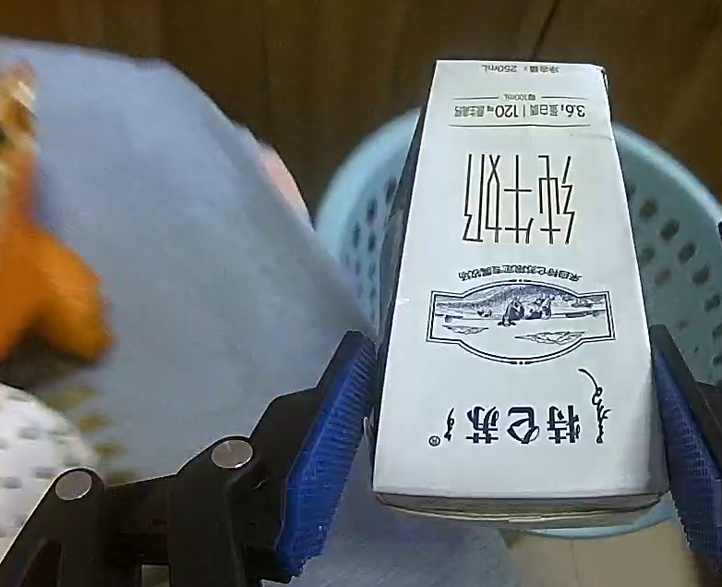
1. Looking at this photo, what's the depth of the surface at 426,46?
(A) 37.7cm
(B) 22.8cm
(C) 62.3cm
A
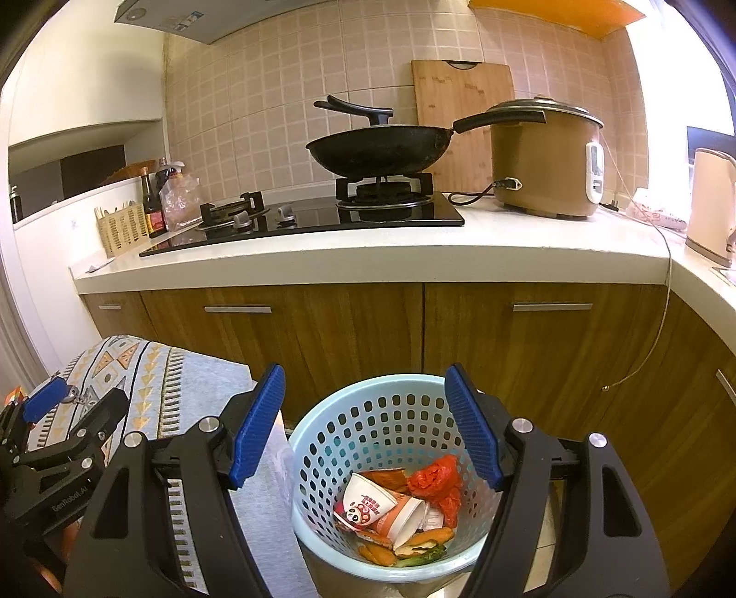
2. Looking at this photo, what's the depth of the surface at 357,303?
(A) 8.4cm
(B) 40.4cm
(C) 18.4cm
B
